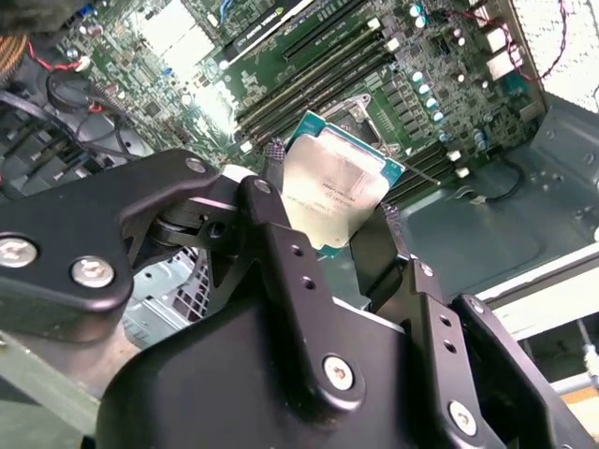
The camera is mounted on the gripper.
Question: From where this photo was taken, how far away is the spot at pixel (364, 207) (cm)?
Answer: 14.9

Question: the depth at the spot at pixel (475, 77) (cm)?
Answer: 31.2

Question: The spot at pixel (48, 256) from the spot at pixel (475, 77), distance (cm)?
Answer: 34.1

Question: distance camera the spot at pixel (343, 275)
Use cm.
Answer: 36.7

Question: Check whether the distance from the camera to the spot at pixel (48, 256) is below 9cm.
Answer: Yes

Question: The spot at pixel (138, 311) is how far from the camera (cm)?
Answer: 35.8

